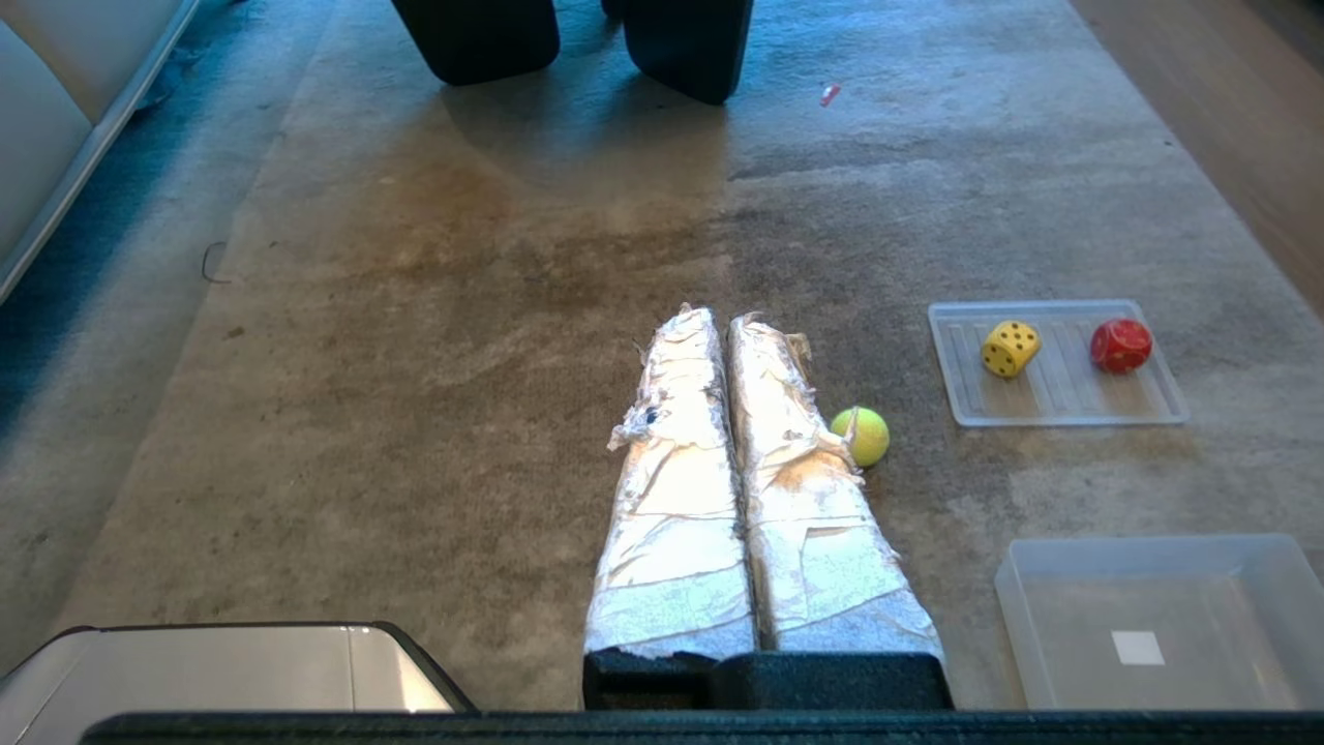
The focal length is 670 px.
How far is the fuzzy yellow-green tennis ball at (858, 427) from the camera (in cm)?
71.5
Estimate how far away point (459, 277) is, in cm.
96.7
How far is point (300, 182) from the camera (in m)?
1.113
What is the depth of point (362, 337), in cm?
91.7
